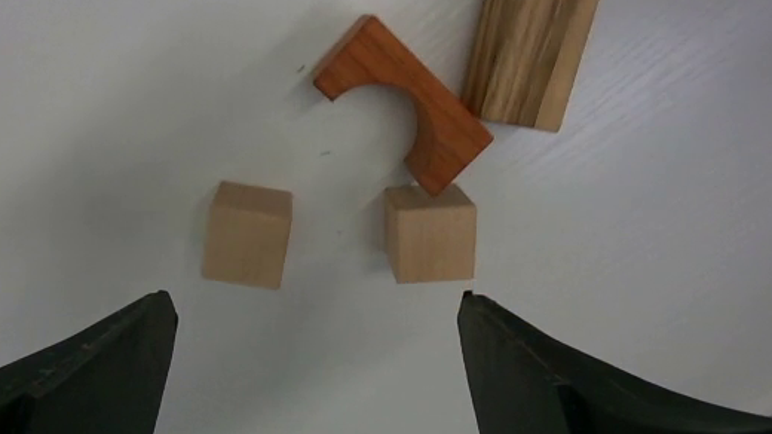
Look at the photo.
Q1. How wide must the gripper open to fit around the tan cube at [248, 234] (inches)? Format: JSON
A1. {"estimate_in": 1.2}

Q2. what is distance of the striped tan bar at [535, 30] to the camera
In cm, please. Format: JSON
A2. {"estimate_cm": 18.9}

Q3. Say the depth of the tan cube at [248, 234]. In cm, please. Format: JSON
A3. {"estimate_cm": 21.0}

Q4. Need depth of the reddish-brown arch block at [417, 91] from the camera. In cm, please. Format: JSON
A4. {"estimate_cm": 19.4}

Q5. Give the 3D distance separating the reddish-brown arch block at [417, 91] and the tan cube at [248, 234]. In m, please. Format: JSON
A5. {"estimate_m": 0.077}

